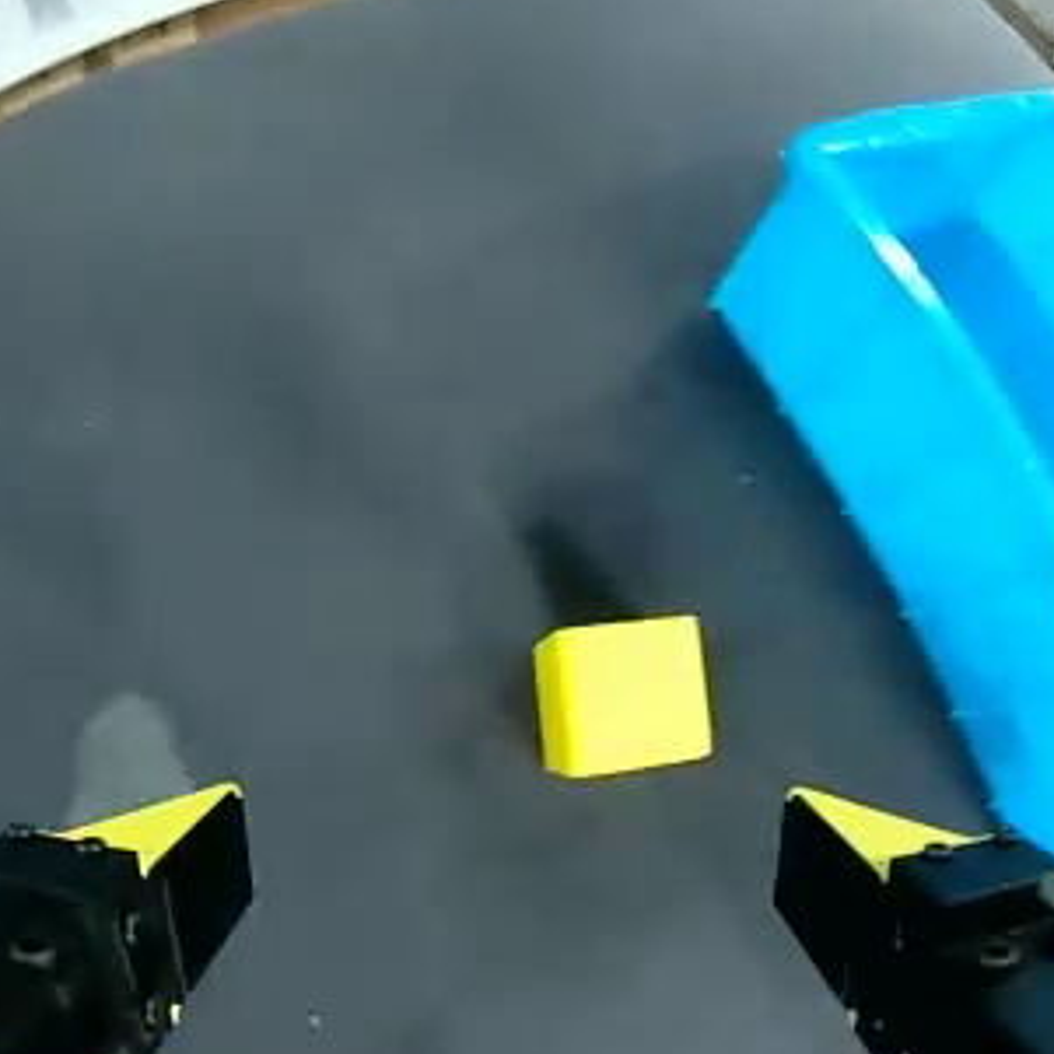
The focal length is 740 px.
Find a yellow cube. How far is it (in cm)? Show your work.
Location: (621, 688)
Endpoints: (613, 623), (630, 769)
Apparent span = sqrt((630 - 613)^2 + (769 - 623)^2) = 147 px
True span: about 3.0 cm
Distance = focal length * true span / apparent span = 740 * 3.0 / 147 = 15.1 cm
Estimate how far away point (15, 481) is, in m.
0.167
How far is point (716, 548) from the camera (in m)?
0.191
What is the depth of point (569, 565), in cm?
18.4
